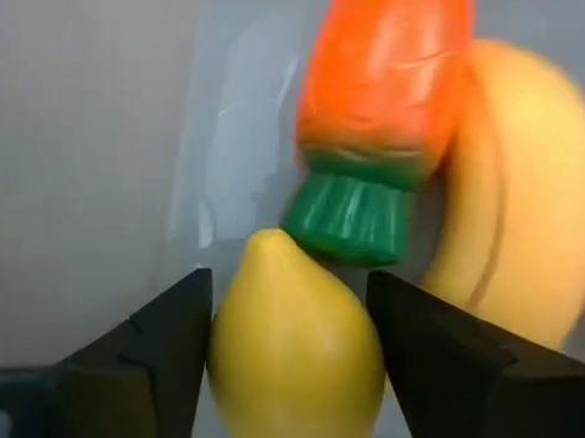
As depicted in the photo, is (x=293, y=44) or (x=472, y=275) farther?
(x=293, y=44)

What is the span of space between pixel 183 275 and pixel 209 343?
0.032m

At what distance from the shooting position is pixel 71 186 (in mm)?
125

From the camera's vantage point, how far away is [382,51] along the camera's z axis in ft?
0.281

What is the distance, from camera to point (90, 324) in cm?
12.6

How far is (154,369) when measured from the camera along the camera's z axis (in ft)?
0.195

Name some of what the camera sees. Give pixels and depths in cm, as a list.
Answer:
- carrot (385, 84): 8.6 cm
- small round yellow fruit (287, 335): 8.9 cm
- banana (531, 200): 8.9 cm

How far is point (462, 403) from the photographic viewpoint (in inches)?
2.76

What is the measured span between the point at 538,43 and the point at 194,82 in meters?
0.099

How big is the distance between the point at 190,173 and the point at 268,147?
0.026 m

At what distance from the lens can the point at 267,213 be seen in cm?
12.1

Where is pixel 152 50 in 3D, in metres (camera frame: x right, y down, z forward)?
(-0.044, -0.053, 0.122)

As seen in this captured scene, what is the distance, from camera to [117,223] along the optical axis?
0.124 metres

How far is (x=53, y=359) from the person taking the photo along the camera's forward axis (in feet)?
0.417

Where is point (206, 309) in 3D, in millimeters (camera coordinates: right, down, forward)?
(-20, 21, 91)

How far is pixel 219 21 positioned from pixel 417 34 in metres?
0.063
